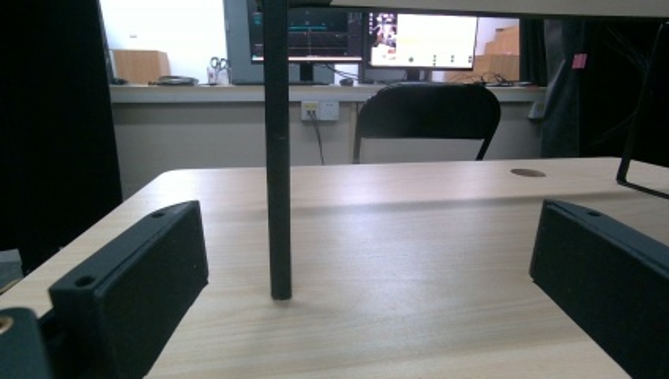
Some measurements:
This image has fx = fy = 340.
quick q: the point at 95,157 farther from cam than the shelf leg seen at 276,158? Yes
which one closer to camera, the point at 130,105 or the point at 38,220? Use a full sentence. Of the point at 130,105 and the point at 38,220, the camera is closer to the point at 38,220.
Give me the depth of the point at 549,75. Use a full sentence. The range from the camera to the point at 549,75 is 1.44 metres.
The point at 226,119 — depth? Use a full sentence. By my estimate, the point at 226,119 is 1.50 metres from the camera.
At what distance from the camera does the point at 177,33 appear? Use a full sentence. In camera coordinates, the point at 177,33 has a depth of 3.30 metres.
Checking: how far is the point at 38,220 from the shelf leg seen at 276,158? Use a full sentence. In the real scene, the point at 38,220 and the shelf leg seen at 276,158 are separated by 1.33 metres, point to point.
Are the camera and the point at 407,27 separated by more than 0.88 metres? Yes
